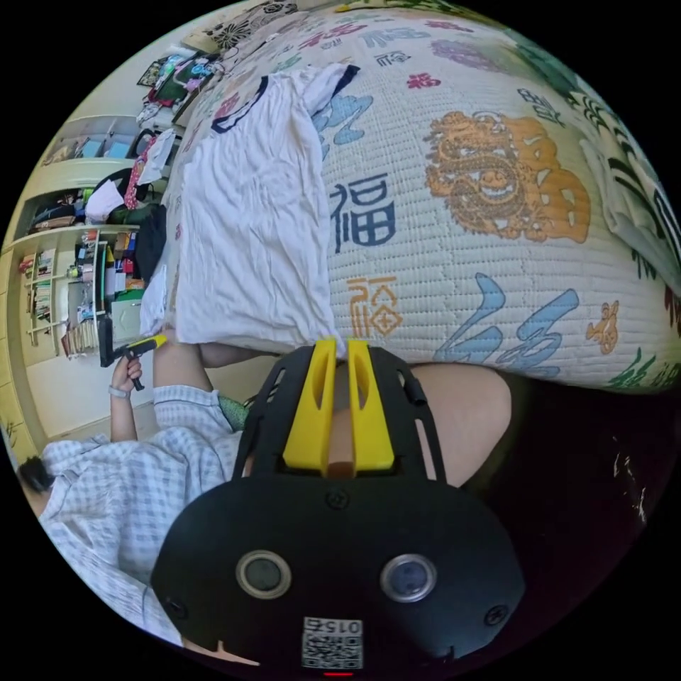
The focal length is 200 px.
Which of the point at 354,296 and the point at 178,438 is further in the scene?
the point at 178,438

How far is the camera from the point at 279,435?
2.58 inches

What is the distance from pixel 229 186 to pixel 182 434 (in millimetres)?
476

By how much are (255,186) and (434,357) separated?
0.343m

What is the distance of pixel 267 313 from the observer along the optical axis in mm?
259

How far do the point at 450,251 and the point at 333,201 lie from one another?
0.136 metres

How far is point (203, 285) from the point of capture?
1.109 feet

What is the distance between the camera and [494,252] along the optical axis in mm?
128

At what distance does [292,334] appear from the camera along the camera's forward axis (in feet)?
0.836

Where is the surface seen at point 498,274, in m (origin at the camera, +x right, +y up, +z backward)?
(0.131, 0.061, -0.131)

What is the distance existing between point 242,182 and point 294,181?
132 mm

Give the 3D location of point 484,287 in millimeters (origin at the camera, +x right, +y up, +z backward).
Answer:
(119, 50, -139)

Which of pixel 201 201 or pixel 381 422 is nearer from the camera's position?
pixel 381 422

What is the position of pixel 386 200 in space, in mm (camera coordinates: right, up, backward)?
(43, 143, -163)

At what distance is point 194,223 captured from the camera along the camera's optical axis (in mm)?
345

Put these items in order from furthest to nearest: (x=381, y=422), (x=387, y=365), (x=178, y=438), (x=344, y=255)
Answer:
(x=178, y=438) → (x=344, y=255) → (x=387, y=365) → (x=381, y=422)

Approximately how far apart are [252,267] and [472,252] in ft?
0.888

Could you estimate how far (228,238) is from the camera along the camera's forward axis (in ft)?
0.916

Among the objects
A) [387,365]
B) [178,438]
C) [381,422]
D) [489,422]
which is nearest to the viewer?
[381,422]

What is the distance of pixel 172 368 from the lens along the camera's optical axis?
41.4 centimetres

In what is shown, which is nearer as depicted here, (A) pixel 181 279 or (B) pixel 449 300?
(B) pixel 449 300

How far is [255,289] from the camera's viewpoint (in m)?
0.263

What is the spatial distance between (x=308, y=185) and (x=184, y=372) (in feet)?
1.674
